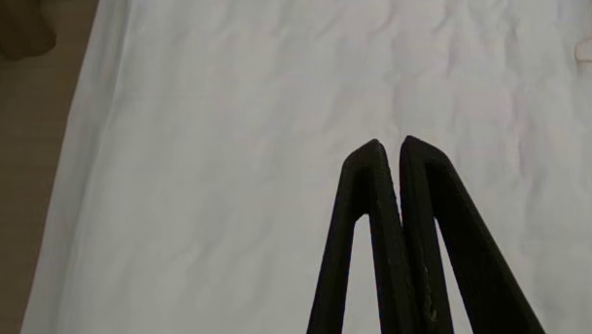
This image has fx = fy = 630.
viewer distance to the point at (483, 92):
0.65 m
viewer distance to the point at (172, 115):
0.67 m
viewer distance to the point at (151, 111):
0.68 m
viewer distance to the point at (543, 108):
0.63 m
